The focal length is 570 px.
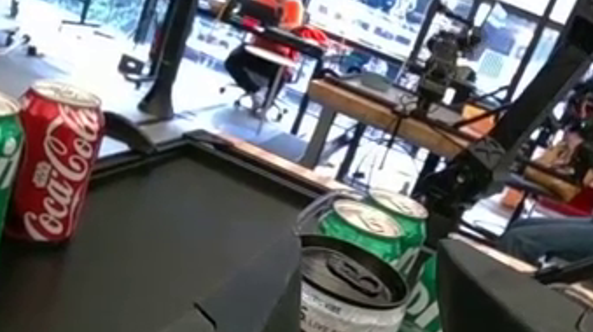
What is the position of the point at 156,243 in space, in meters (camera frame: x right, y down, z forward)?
(-0.139, 0.078, 0.571)

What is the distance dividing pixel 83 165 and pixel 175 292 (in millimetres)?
135

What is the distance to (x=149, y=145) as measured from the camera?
76.6 centimetres

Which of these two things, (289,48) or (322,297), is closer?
(322,297)

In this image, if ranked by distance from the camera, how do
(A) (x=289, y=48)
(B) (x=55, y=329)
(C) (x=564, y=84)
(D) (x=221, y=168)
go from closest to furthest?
(B) (x=55, y=329) < (C) (x=564, y=84) < (D) (x=221, y=168) < (A) (x=289, y=48)

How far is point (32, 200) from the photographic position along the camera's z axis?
1.560ft

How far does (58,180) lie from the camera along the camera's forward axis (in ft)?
1.567

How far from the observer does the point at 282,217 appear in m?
0.751

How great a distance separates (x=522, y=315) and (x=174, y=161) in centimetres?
77.1

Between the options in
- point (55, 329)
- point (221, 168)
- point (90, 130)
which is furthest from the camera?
point (221, 168)

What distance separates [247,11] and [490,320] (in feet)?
15.049

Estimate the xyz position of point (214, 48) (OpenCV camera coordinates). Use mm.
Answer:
(-667, -963, 4662)

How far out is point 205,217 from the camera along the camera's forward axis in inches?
26.38

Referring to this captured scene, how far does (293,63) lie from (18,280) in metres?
3.998

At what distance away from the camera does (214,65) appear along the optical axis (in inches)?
184.68

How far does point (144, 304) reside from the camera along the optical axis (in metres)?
0.464

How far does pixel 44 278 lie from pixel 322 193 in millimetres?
510

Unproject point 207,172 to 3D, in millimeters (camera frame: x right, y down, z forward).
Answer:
(-128, 9, 823)

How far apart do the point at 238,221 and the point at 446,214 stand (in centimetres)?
27.4

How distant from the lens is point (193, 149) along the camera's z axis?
0.884m

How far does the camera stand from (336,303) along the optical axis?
218 mm

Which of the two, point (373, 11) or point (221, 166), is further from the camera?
point (373, 11)
